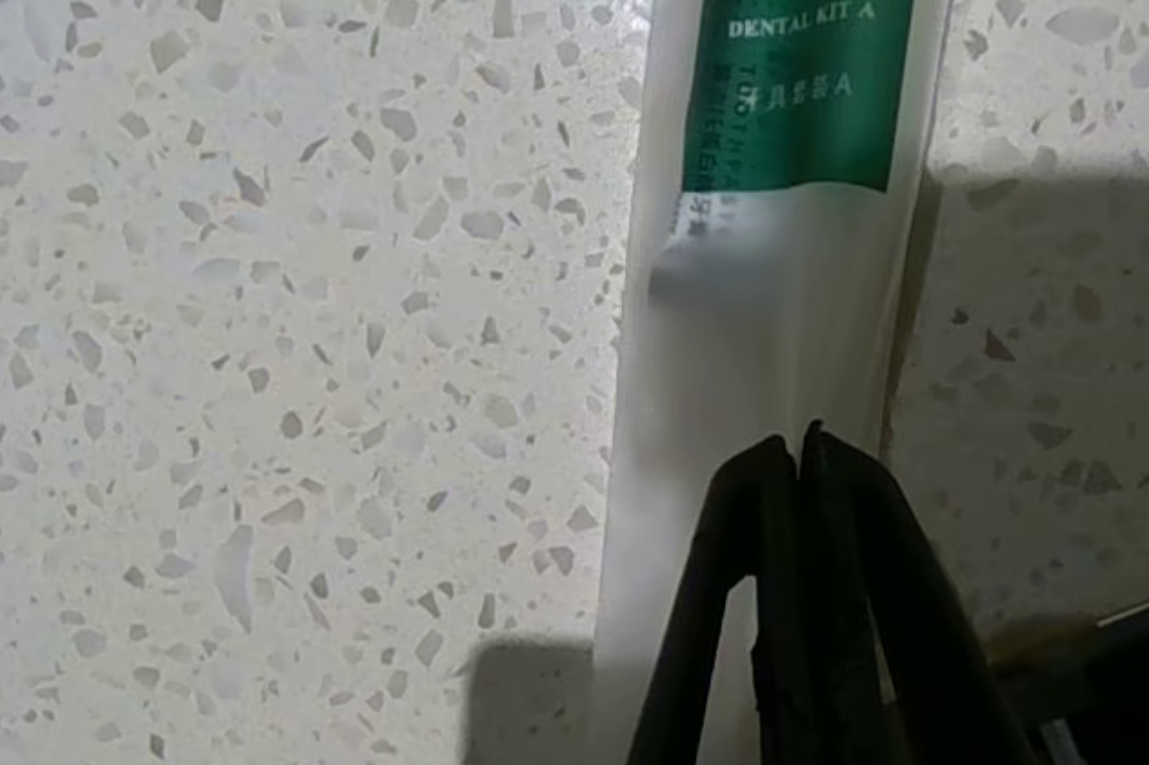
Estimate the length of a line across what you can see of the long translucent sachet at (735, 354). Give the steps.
True size: about 3.3 cm
Endpoints: (620, 343), (893, 370)
Size in the image = sqrt((893 - 620)^2 + (370 - 343)^2) = 274 px
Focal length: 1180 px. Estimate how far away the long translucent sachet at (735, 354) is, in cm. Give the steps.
Depth = focal length * true size / size in the image = 1180 * 3.3 / 274 = 14.2 cm
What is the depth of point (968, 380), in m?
0.14
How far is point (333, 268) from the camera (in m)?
0.15
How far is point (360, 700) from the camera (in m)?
0.16
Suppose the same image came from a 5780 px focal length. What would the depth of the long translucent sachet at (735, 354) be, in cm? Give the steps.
Depth = focal length * true size / size in the image = 5780 * 3.3 / 274 = 69.6 cm
